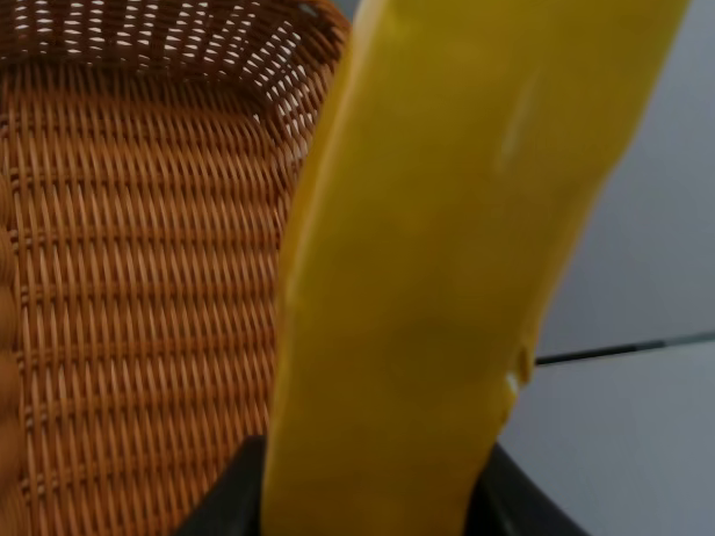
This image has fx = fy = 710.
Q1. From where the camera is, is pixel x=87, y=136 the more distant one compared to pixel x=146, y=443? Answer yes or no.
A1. yes

